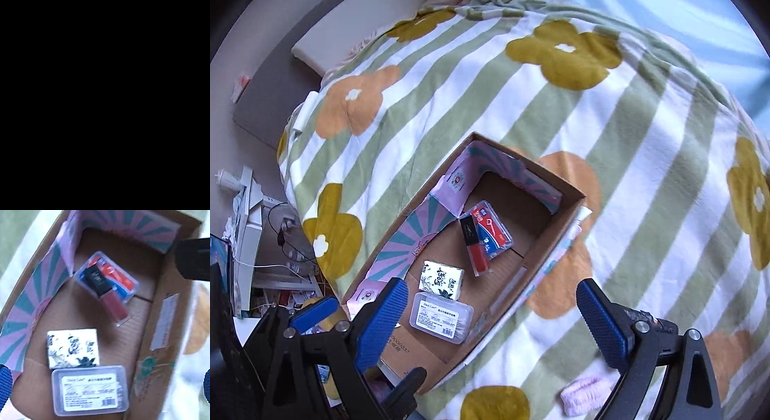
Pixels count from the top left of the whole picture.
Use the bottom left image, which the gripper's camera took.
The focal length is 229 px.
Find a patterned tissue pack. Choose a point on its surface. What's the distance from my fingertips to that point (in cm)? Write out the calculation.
Where the fingertips would meet: pixel (107, 364), depth ≈ 13.1 cm
Patterned tissue pack: pixel (73, 348), depth ≈ 29.3 cm
Forward = object depth - fingertip depth = 29.3 - 13.1 = 16.2 cm
Right of the fingertips ≈ -4.5 cm
Down from the fingertips ≈ 2.3 cm
Total distance = √(forward² + right² + down²) = √(16.2² + (-4.5)² + 2.3²) = 17.0 cm
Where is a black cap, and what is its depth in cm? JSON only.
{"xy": [97, 280], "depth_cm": 29.5}
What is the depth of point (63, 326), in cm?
31.9
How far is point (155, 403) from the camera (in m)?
0.218
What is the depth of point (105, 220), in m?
0.328
